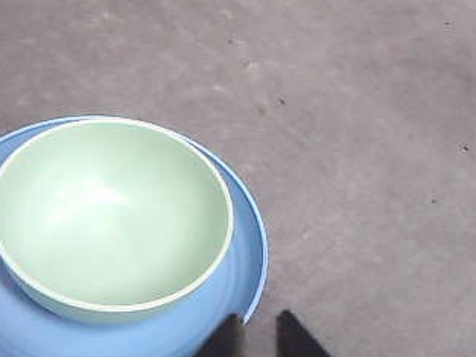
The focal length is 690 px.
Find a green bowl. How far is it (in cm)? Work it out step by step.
Location: (108, 213)
Endpoints: (12, 274), (205, 158)
Span in pixels = sqrt((205 - 12)**2 + (274 - 158)**2) = 225 px
True span ~ 13.7 cm
Depth = focal length * true span / span in pixels = 690 * 13.7 / 225 = 42.0 cm
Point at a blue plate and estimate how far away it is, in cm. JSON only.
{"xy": [52, 350], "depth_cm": 38.4}
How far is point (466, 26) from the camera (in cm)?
73.1
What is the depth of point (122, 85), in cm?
54.5
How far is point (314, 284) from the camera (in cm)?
46.3
